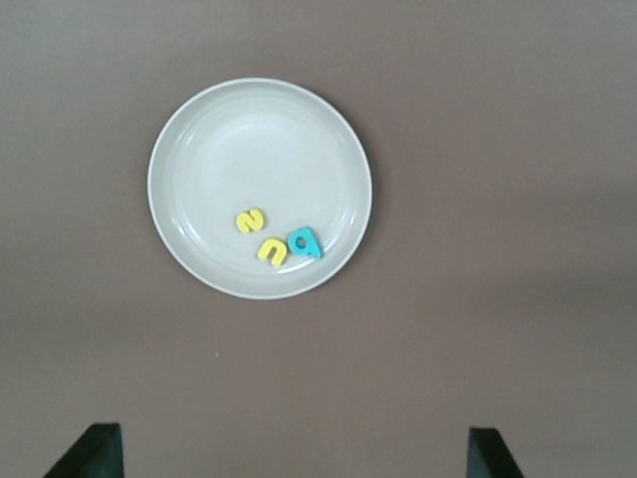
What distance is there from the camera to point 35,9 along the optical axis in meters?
0.52

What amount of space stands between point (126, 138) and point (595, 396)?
1.686 feet

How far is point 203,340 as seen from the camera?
592 millimetres

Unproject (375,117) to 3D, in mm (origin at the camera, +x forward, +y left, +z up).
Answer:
(517, -51, 108)

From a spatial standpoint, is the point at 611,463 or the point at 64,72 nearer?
the point at 64,72

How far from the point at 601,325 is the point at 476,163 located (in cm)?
20.0

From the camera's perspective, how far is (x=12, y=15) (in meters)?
0.52

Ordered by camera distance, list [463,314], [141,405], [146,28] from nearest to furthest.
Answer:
[146,28]
[463,314]
[141,405]

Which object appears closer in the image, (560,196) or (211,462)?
(560,196)

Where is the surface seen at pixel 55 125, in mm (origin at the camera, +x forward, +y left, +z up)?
(545, 242, 105)

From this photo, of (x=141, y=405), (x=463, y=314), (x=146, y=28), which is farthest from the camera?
(x=141, y=405)

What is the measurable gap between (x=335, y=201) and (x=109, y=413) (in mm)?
333

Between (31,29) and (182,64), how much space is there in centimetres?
13.9

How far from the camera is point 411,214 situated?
0.54 metres

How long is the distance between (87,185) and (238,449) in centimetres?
31.0

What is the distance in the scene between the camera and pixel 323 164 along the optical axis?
526 millimetres

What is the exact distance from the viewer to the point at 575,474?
59.6cm

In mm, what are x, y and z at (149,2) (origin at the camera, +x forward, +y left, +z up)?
(507, 146, 205)

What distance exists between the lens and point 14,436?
644 millimetres

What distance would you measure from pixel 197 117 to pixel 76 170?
134 mm

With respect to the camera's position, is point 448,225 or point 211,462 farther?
point 211,462

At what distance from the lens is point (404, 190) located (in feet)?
1.75

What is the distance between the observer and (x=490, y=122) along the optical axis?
50.9 centimetres
